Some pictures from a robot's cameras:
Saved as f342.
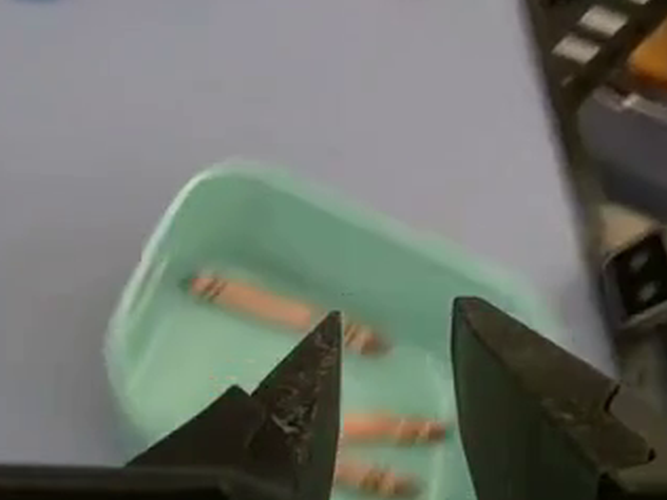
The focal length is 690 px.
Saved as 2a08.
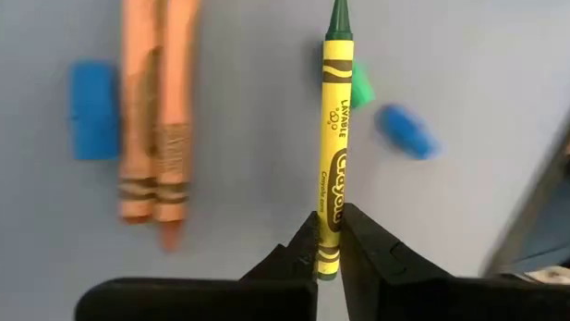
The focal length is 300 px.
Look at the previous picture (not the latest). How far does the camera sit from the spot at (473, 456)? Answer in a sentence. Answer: Its depth is about 0.091 m.
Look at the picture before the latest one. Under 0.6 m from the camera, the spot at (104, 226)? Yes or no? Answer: Yes
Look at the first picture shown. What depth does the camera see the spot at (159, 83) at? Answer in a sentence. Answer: It's roughly 0.336 m from the lens.
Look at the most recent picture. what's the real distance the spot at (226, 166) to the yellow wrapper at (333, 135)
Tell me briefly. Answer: Somewhere around 0.040 m.
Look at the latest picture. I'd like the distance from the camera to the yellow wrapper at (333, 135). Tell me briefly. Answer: About 0.085 m from the camera.
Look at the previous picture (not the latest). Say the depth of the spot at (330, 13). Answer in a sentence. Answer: It's roughly 0.422 m from the lens.
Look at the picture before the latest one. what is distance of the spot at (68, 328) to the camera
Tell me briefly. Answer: 0.258 m from the camera.
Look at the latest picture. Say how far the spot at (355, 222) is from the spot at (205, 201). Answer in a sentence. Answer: I'd say 0.052 m.
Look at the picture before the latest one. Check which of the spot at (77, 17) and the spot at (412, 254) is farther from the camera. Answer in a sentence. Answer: The spot at (77, 17) is the farther one.
